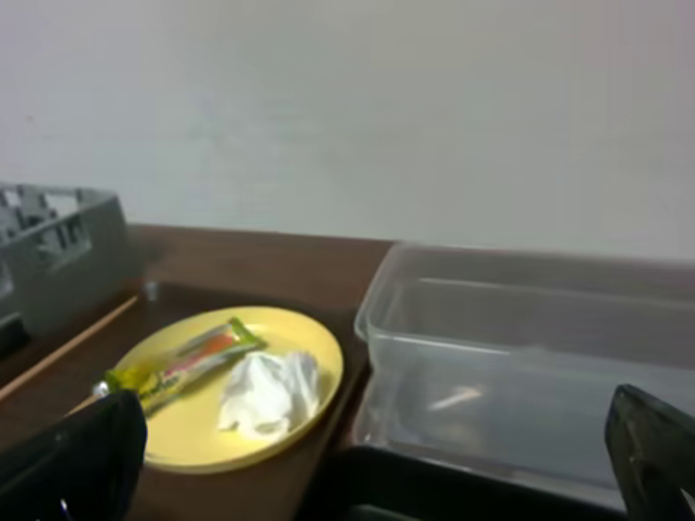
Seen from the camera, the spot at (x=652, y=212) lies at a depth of 538 millimeters.
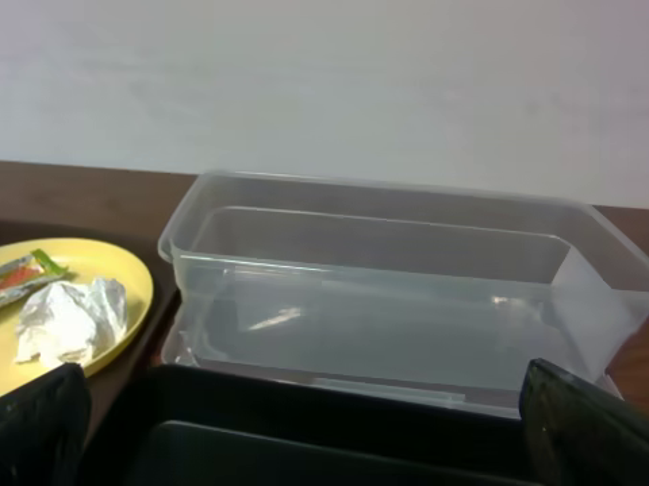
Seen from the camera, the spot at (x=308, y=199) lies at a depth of 373 millimeters.
